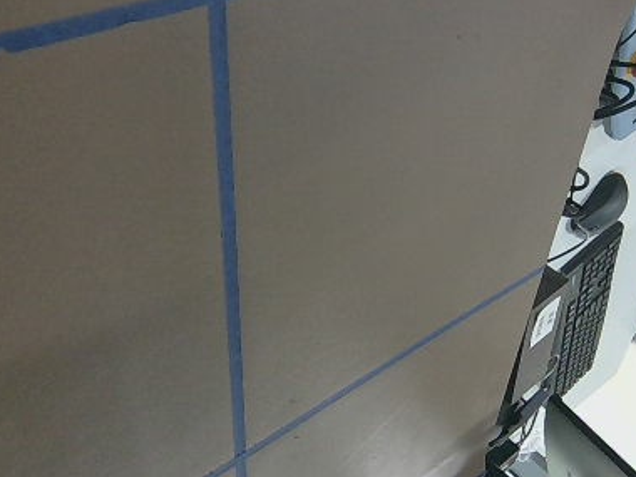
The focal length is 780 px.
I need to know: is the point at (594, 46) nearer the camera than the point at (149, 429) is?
no
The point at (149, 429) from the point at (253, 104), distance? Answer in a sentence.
The distance separating the point at (149, 429) and the point at (253, 104) is roughly 240 mm.
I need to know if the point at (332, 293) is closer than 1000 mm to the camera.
yes
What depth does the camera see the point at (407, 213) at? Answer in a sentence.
Relative to the camera, the point at (407, 213) sits at a depth of 595 mm.
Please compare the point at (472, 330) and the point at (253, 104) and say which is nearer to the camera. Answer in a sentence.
When the point at (472, 330) and the point at (253, 104) are compared by distance to the camera, the closer is the point at (253, 104).
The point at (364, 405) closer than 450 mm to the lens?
no
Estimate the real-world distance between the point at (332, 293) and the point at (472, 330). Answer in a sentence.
The real-world distance between the point at (332, 293) and the point at (472, 330) is approximately 261 mm.
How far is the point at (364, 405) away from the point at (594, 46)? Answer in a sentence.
The Euclidean distance from the point at (364, 405) to the point at (594, 46) measures 381 mm.
